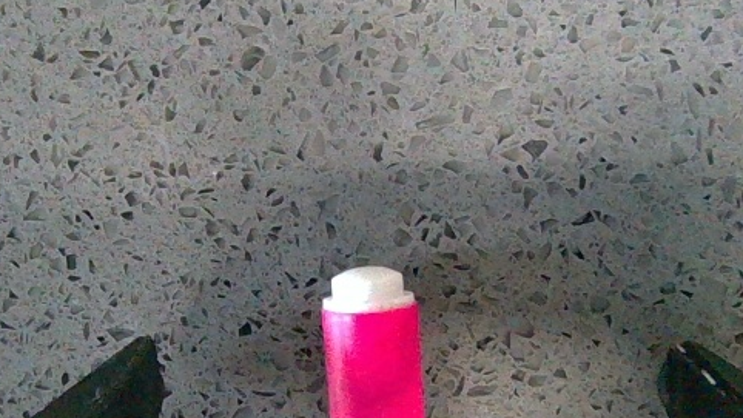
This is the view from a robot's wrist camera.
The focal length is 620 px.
The arm's lateral step to align the jaws with the pink pen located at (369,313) is 0.5 cm to the left.
In the wrist camera image, pointing straight at the pink pen requires the gripper to move up.
The pink pen sits 9.4 cm from the camera.
